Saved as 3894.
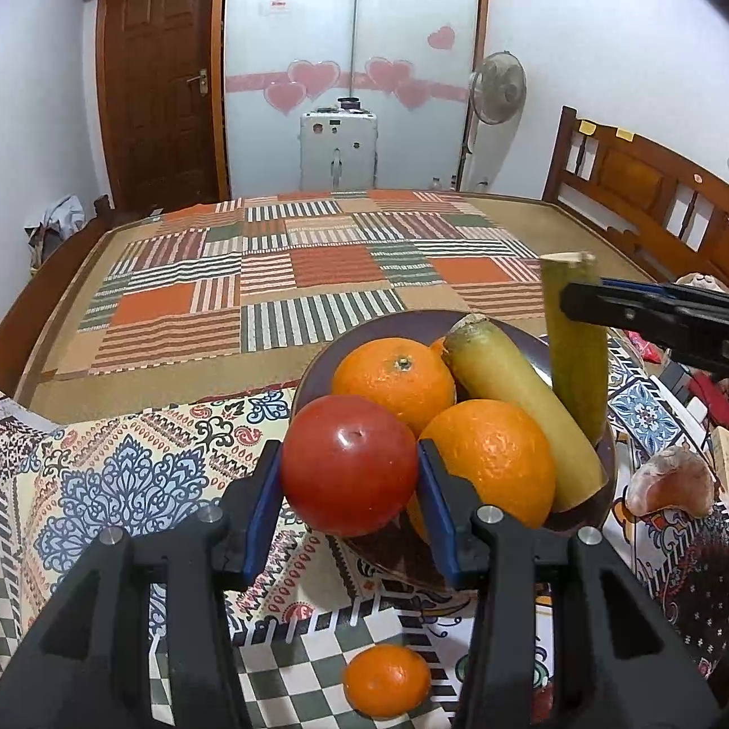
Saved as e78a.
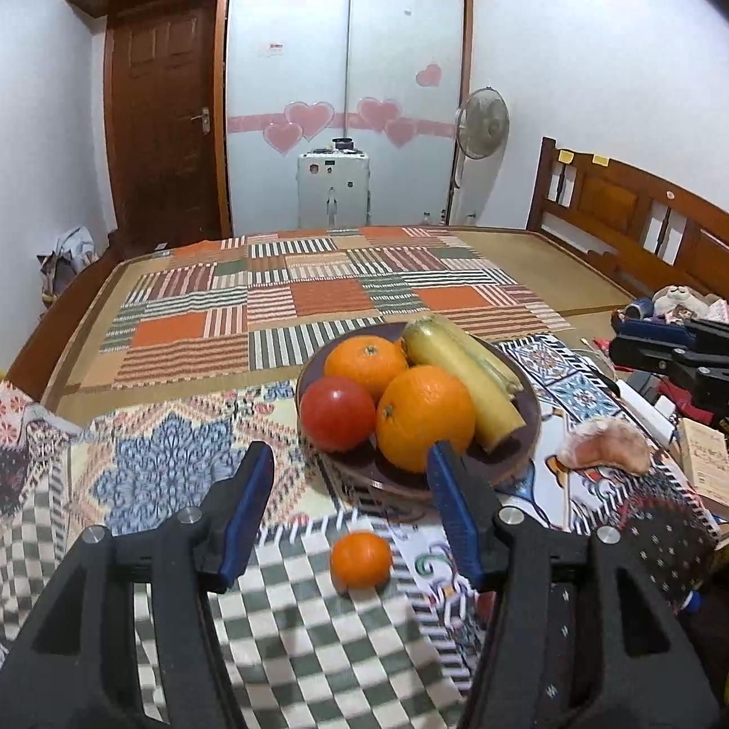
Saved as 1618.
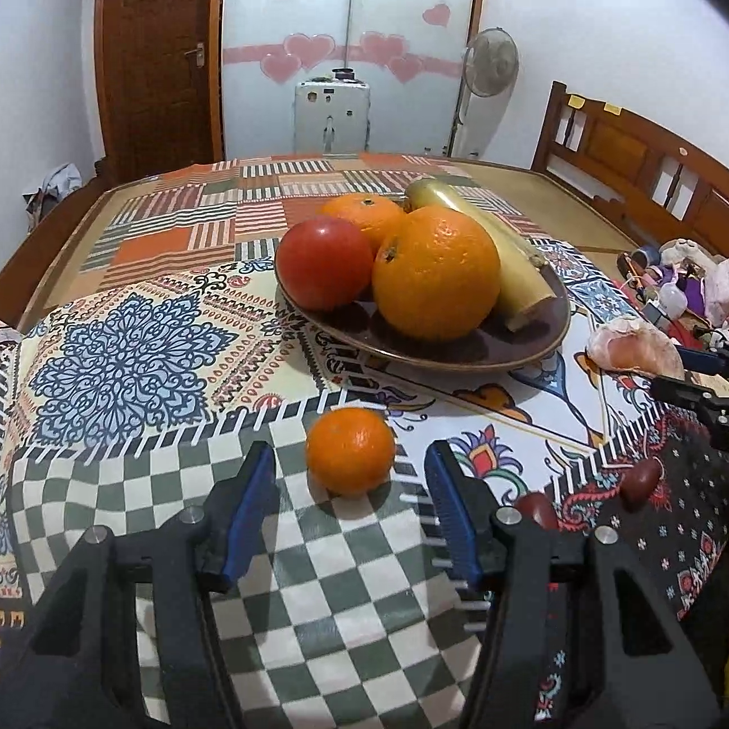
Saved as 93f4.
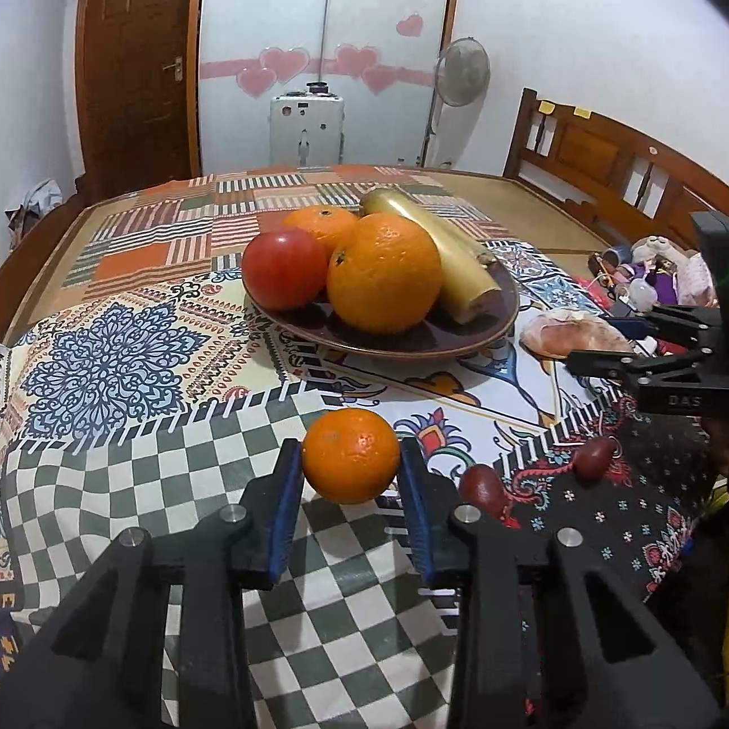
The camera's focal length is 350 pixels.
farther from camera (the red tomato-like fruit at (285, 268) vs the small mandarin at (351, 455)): The red tomato-like fruit
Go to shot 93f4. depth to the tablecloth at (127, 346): 19.8 centimetres
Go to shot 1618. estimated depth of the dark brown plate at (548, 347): 16.4 centimetres
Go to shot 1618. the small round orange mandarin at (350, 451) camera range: 11.8 centimetres
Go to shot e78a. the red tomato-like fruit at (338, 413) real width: 4.7 centimetres
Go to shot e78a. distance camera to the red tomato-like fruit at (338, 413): 20.4 centimetres
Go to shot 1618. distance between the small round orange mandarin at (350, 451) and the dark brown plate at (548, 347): 12.2 centimetres
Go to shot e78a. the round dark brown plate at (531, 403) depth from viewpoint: 25.6 centimetres
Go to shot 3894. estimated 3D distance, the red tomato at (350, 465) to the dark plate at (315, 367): 11.9 centimetres
